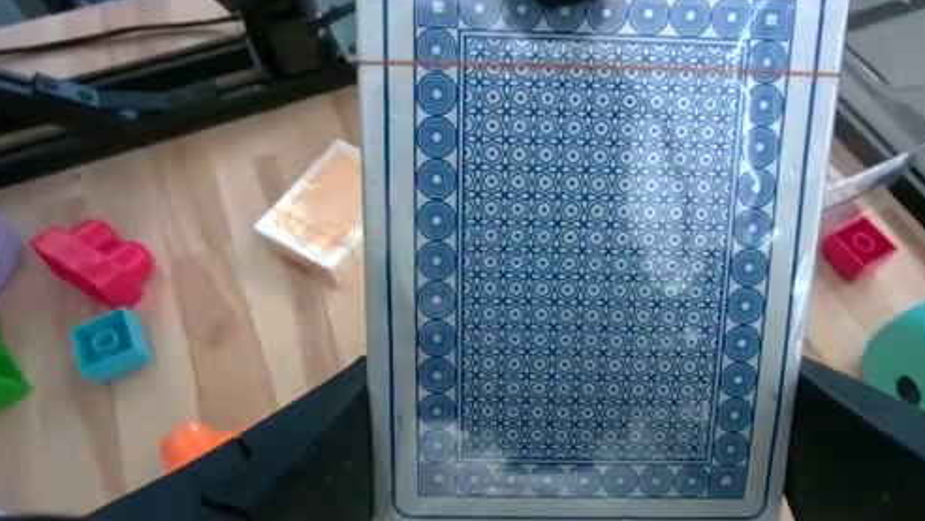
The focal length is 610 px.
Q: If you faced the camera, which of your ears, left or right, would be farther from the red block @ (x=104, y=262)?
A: left
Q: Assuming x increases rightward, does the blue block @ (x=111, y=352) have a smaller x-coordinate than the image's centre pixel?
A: yes
